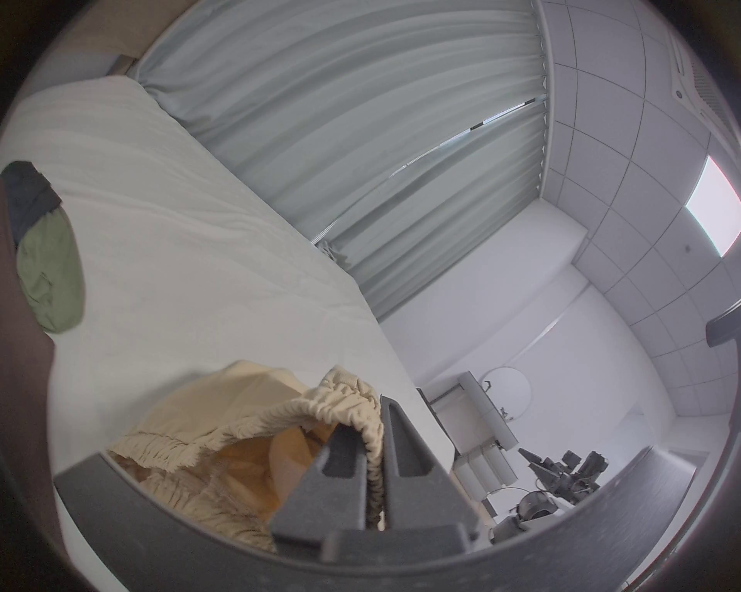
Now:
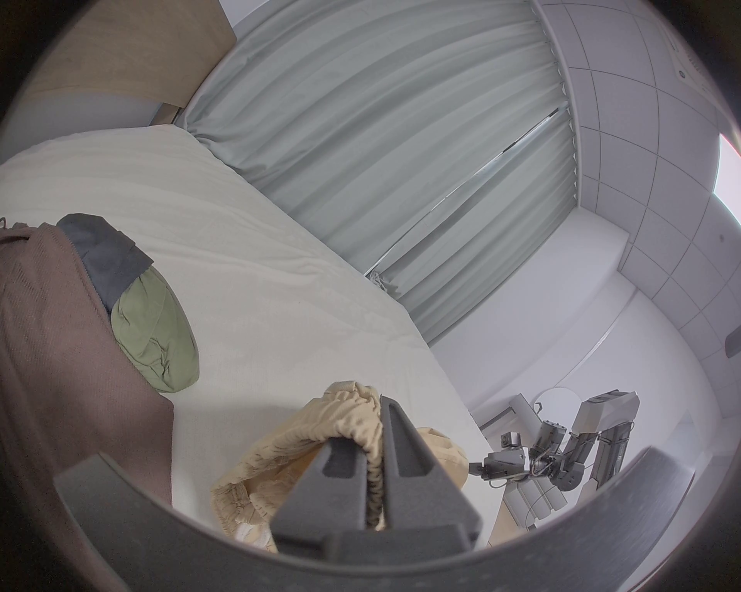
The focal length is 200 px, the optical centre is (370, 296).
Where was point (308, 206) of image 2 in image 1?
[253, 163]
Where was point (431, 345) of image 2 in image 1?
[381, 320]
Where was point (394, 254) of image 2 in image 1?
[344, 221]
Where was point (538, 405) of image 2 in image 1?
[487, 383]
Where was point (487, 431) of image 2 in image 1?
[436, 406]
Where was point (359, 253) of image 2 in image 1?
[307, 218]
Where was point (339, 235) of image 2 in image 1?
[286, 196]
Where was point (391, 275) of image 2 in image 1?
[341, 244]
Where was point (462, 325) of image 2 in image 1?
[413, 301]
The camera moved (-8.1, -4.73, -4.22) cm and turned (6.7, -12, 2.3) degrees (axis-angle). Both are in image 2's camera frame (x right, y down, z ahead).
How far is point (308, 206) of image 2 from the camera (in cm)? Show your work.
In image 1: (253, 163)
Lens distortion: too large to triangulate
Depth by eye ≈ 102.4 cm
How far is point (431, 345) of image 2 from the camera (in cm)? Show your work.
In image 1: (381, 320)
Lens distortion: small
With the camera's turn undone = (381, 320) rotated by (-6.7, 12, -2.3) degrees = (426, 344)
Shift in x = 426 − 431 = -5 px, too small to triangulate
Depth by eye ≈ 227.1 cm
